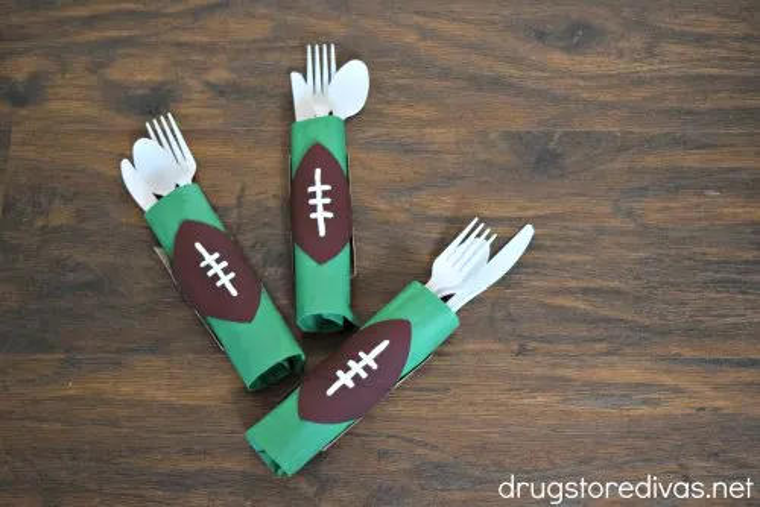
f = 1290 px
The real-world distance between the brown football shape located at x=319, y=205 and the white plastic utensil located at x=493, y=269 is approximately 14.4 cm.
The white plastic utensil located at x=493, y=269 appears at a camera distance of 99.6 cm.
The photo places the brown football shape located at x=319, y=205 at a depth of 100.7 cm.
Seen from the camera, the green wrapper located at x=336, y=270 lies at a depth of 98.6 cm.
